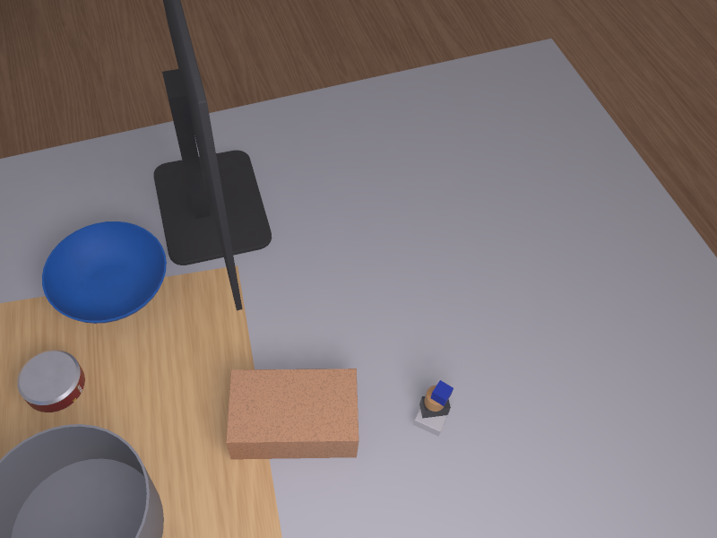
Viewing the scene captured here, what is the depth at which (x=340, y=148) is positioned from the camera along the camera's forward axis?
133.1 centimetres

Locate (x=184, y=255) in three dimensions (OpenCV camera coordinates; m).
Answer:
(-0.281, -0.021, 1.174)

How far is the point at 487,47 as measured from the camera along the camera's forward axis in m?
2.787

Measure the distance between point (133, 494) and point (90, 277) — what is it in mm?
361

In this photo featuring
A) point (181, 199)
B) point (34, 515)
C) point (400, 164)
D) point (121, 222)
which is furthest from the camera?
point (400, 164)

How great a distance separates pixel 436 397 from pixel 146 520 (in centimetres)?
39.4

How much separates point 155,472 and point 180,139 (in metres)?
0.471

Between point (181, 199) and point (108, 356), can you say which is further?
point (181, 199)

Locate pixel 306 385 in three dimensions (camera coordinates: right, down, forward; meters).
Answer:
(-0.072, 0.159, 0.996)

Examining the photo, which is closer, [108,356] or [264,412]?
[264,412]

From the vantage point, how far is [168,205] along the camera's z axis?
1228 millimetres

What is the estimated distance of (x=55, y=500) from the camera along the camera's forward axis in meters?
0.957

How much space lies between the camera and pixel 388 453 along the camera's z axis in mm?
1020

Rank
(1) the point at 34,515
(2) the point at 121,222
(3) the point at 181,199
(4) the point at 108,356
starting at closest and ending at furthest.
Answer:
(1) the point at 34,515
(4) the point at 108,356
(2) the point at 121,222
(3) the point at 181,199

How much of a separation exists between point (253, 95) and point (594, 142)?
151.5 centimetres

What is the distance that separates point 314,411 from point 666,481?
502 mm

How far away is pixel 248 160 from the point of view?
50.83 inches

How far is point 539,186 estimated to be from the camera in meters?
1.304

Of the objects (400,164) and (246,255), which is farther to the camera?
(400,164)

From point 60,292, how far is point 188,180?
0.848 feet

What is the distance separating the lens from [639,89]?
2.700m

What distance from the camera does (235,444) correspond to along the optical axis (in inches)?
37.51

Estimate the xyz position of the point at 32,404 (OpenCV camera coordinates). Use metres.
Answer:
(-0.450, 0.188, 1.006)
